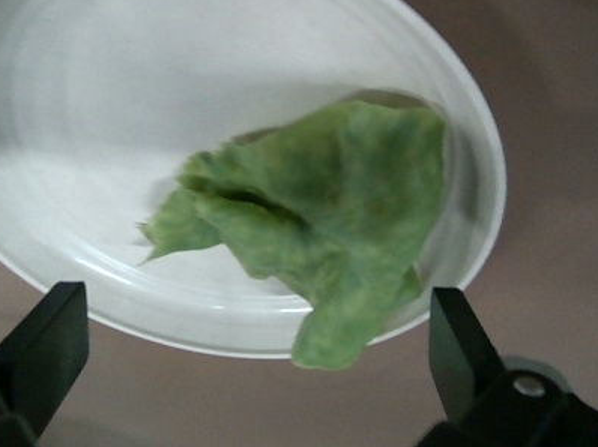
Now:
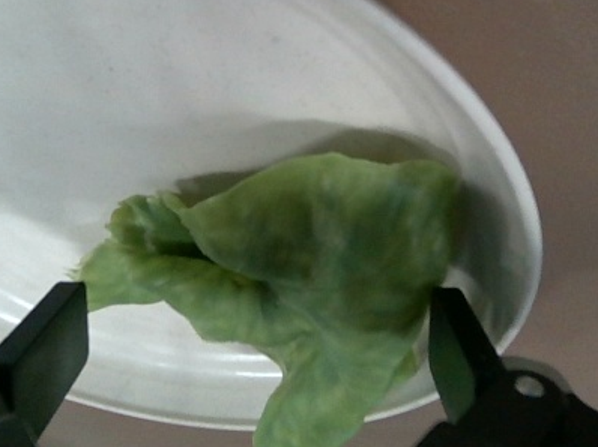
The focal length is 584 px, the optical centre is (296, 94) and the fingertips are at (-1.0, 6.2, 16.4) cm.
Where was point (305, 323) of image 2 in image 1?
[334, 244]
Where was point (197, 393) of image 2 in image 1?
[241, 330]
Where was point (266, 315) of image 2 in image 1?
[303, 241]
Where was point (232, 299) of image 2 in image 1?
[277, 229]
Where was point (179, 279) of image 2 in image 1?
[236, 213]
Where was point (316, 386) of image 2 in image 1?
[342, 294]
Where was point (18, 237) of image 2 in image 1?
[103, 193]
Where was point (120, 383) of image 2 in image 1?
[178, 324]
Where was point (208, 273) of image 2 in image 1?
[257, 211]
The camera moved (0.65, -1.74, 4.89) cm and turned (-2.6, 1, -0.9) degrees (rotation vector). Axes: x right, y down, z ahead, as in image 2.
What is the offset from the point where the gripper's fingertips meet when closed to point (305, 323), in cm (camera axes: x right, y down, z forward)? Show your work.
Same point in image 1: (334, 244)
Lens distortion: small
With the camera's turn undone = (334, 244) rotated by (2.6, -1, 0.9) degrees = (321, 216)
Disparity in y = 216 - 323 = -107 px
Pixels from centre = 216 - 94 = 122 px
Depth = (focal length × move down - pixels from centre × move ahead) / disparity = (584 × (-1.74) - 122 × 4.89) / (-107) = (-1016.16 - 596.58) / (-107) = -1612.74 / (-107) = 15.1 cm
Right of the camera = (x - centre x) × depth / focal length = (305 - 296) × 15.1 / 584 = 0.2 cm
Down from the camera = (y - centre y) × depth / focal length = (323 - 94) × 15.1 / 584 = 5.9 cm
Offset = (right, down, depth) - fingertips = (0.2, 5.9, 15.1) - (-1.0, 6.2, 16.4) = (1.2, -0.3, -1.3) cm
Would closing now pinch that exact spot? yes
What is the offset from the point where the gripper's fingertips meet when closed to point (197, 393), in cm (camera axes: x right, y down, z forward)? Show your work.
Same point in image 1: (241, 330)
Lens distortion: small
With the camera's turn undone = (241, 330) rotated by (2.6, -1, 0.9) degrees = (228, 299)
Disparity in y = 299 - 393 = -94 px
Pixels from centre = 299 - 94 = 205 px
Depth = (focal length × move down - pixels from centre × move ahead) / disparity = (584 × (-1.74) - 205 × 4.89) / (-94) = (-1016.16 - 1002.45) / (-94) = -2018.61 / (-94) = 21.5 cm
Right of the camera = (x - centre x) × depth / focal length = (197 - 296) × 21.5 / 584 = -3.6 cm
Down from the camera = (y - centre y) × depth / focal length = (393 - 94) × 21.5 / 584 = 11.0 cm
Offset = (right, down, depth) - fingertips = (-3.6, 11.0, 21.5) - (-1.0, 6.2, 16.4) = (-2.6, 4.8, 5.1) cm
Would closing now pinch that exact spot? no
